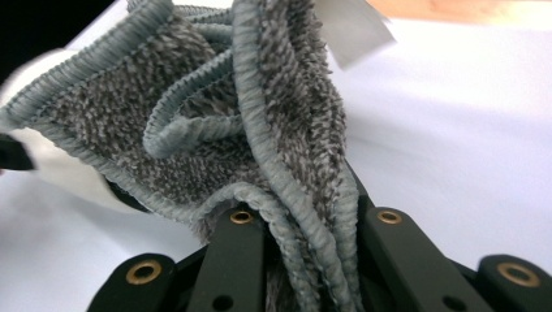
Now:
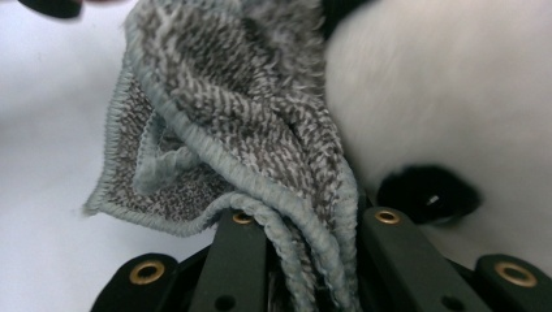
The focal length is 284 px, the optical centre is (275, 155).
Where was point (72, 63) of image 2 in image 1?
out of view
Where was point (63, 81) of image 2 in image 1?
out of view
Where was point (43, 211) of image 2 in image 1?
out of view
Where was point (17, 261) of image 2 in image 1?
out of view
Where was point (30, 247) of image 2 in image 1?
out of view
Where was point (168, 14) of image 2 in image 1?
out of view
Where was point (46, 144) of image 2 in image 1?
out of view
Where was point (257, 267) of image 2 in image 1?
on the gripper
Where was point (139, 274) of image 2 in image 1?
on the gripper
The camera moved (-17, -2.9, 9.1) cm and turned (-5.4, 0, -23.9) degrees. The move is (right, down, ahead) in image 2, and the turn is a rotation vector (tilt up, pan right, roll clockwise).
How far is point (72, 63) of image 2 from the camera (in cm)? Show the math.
In image 1: out of view, so can't triangulate
Estimated depth ≈ 22.8 cm
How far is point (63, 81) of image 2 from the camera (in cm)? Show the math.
In image 1: out of view, so can't triangulate
Estimated depth ≈ 21.8 cm
